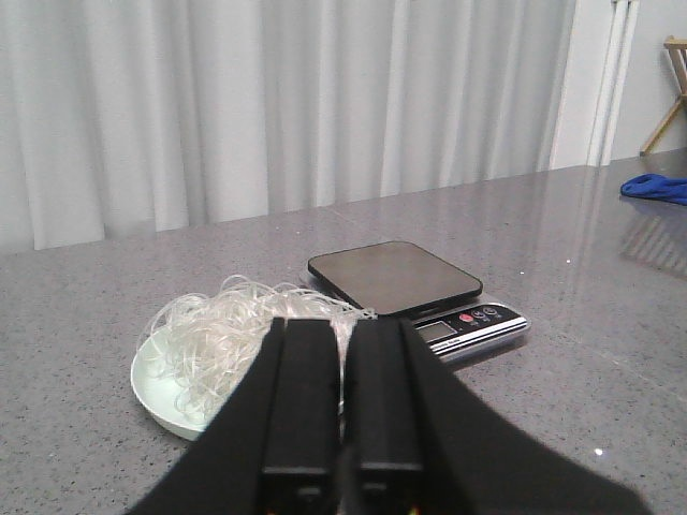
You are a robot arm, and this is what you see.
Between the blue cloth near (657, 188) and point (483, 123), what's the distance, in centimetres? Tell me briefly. Around 32.7 centimetres, point to point.
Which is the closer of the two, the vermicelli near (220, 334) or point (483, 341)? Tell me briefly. The vermicelli near (220, 334), it seems.
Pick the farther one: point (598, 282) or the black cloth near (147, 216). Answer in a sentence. I can't tell, because I don't see any black cloth.
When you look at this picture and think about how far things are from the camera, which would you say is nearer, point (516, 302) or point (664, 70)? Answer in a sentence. That's point (516, 302).
